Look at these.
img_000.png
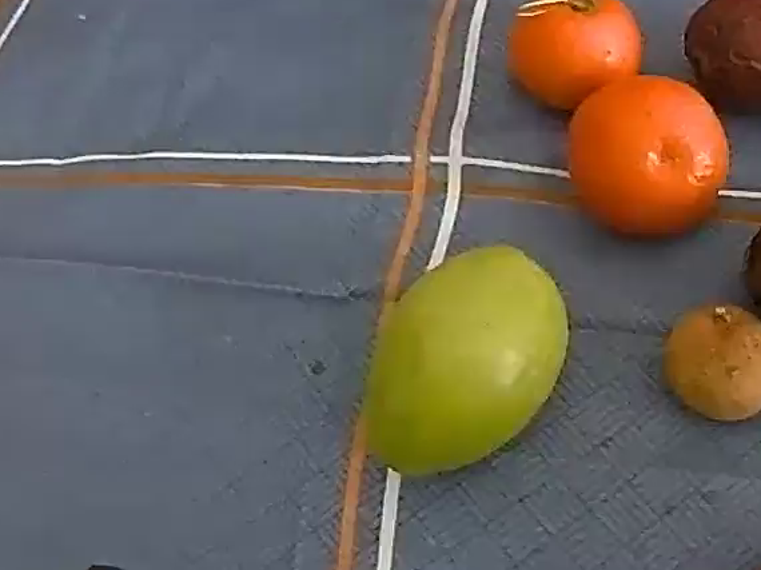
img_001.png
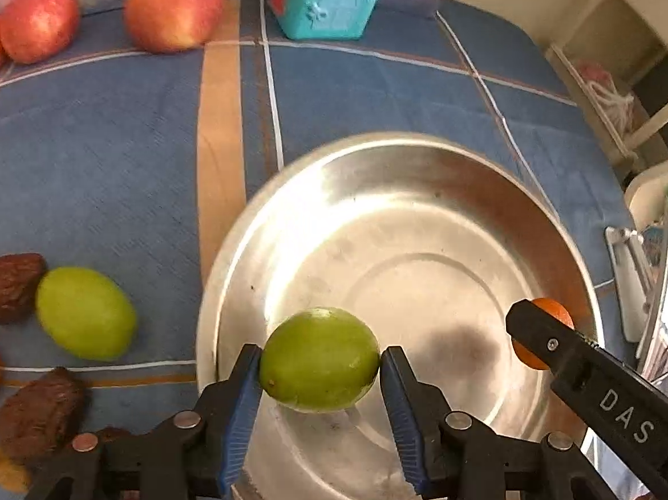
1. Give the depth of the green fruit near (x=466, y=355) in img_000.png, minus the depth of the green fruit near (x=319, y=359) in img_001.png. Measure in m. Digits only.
0.061
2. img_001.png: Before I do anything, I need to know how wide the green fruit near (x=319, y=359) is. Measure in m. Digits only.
0.038
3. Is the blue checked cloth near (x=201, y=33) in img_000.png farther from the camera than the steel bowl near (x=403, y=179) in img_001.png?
yes
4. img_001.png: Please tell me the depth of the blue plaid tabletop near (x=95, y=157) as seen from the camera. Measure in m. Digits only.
0.168
